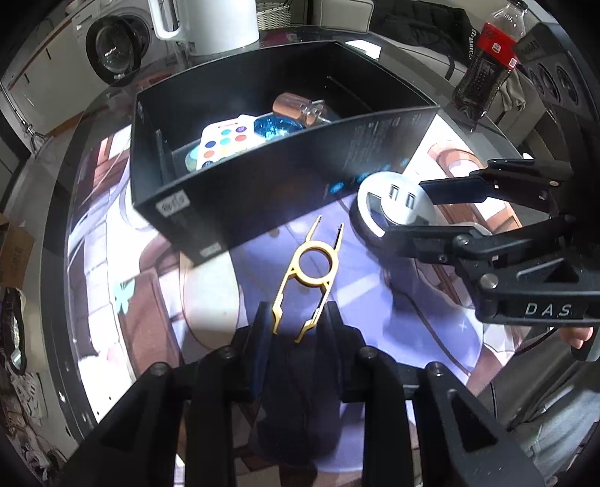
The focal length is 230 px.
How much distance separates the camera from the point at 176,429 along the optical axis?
51 mm

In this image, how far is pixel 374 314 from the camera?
0.13 metres

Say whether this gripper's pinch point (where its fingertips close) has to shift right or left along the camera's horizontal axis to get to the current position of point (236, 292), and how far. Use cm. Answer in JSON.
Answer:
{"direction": "left", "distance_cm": 3.7}

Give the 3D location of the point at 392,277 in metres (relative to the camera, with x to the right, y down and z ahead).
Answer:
(0.061, 0.019, 0.140)

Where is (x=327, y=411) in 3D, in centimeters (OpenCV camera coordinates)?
(1.7, 9.4, 10.9)

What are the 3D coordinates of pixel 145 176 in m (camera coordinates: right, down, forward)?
(-0.076, -0.036, 0.092)

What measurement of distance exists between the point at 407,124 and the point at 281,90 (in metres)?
0.12

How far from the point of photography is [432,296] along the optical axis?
5.36 inches

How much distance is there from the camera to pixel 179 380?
0.206ft

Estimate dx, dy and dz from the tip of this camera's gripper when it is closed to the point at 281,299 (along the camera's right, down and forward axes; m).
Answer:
(-0.010, -0.006, 0.000)

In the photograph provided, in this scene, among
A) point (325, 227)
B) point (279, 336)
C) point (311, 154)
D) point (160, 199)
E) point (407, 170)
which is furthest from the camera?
point (407, 170)

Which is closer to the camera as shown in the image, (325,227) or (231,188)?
(231,188)

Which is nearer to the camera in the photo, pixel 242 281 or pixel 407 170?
pixel 242 281

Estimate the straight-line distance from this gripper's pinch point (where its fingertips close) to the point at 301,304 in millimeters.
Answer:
4

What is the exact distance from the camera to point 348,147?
0.11 m

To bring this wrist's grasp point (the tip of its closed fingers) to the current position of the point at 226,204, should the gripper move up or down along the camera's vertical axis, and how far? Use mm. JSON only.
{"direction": "up", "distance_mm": 56}

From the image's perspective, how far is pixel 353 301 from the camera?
0.13m

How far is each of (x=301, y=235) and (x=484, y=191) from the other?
13.1 centimetres

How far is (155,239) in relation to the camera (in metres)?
0.14

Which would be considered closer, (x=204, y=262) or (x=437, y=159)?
(x=204, y=262)

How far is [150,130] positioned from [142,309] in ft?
0.41

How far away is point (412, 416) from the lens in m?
0.11

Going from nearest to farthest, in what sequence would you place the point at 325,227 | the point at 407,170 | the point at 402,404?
the point at 402,404
the point at 325,227
the point at 407,170

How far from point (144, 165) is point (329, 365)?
0.15 metres

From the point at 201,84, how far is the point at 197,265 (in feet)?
0.45

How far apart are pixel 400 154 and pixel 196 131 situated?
0.546ft

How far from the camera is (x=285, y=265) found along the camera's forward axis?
5.56 inches
